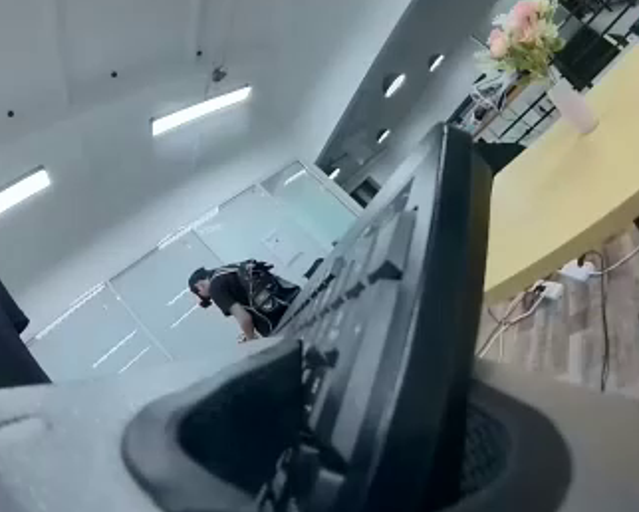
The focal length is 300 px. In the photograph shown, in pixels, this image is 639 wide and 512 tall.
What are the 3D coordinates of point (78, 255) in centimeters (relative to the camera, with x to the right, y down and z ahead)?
(-314.1, 10.6, 344.1)

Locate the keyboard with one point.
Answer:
[407,326]

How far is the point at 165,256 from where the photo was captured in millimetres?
3709

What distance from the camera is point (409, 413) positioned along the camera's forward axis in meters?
0.067

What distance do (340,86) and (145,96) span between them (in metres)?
2.653

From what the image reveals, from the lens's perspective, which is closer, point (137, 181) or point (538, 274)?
point (538, 274)

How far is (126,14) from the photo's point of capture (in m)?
2.136

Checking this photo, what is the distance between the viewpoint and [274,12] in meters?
3.255

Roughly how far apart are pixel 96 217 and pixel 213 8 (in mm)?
3172

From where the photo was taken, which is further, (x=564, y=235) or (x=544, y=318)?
(x=544, y=318)

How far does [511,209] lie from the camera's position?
1.966 feet

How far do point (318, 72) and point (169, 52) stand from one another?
212.0 centimetres

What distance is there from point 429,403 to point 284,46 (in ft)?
16.492

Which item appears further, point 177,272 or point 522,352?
point 177,272

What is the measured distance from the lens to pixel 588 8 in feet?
8.077

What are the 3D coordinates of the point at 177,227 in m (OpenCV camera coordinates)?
(-1.936, -0.344, 3.934)

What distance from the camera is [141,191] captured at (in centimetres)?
405.5

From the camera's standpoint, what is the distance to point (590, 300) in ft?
3.460
